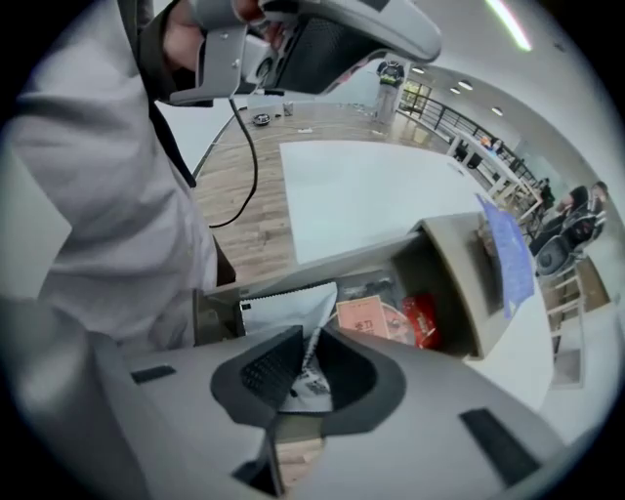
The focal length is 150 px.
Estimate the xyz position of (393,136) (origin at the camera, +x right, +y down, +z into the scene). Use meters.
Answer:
(1.554, -2.300, 2.239)

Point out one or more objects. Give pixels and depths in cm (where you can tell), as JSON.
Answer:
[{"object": "open drawer", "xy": [441, 286]}, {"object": "white packet", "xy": [283, 305]}, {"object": "tan packet", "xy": [363, 317], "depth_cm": 11.8}, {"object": "red packet", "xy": [422, 320], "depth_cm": 11.3}]

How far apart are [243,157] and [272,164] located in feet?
1.649

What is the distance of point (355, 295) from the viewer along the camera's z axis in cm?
12.8

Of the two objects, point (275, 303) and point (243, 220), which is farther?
point (243, 220)

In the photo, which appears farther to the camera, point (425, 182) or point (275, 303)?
point (425, 182)

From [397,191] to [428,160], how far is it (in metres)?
0.236

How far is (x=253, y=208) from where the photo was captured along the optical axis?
119.2 centimetres

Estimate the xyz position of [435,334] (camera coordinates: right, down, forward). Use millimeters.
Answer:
(115, 77, 105)

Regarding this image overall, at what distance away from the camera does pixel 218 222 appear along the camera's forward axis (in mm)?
1114

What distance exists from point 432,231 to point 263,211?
1.246 metres

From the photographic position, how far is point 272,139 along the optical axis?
188.9cm

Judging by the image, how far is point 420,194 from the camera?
0.223m

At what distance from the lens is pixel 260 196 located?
4.133 feet

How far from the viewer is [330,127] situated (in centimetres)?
220.3

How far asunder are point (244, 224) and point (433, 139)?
4.682 meters

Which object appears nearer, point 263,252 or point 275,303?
point 275,303

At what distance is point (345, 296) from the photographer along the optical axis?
0.419ft
